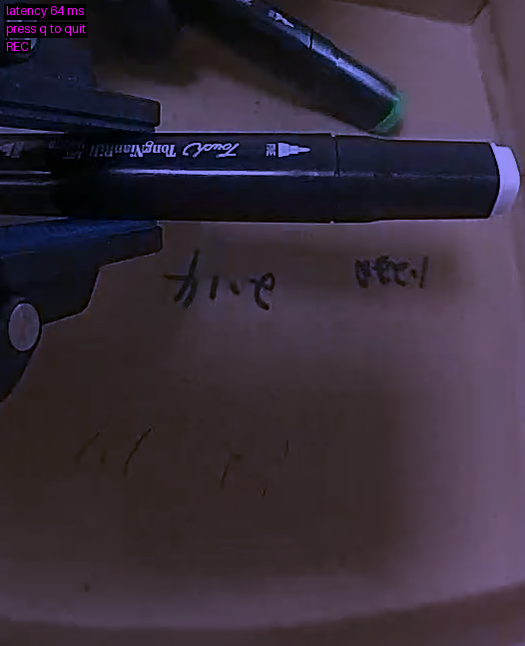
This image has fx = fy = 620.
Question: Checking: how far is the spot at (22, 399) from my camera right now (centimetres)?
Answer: 14.3 cm.

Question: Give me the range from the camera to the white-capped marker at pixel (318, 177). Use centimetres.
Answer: 10.8 cm.

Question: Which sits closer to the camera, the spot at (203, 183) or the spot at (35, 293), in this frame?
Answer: The spot at (35, 293).

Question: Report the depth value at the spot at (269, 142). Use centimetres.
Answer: 10.9 cm.

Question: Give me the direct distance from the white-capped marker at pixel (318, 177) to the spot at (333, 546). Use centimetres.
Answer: 9.8 cm.

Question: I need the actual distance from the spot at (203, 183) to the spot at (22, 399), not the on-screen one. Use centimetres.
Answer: 7.5 cm.

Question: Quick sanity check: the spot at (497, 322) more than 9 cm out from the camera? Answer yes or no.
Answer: Yes.

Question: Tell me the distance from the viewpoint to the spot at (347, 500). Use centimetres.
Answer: 15.7 cm.

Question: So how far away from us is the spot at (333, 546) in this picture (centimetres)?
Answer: 15.4 cm.

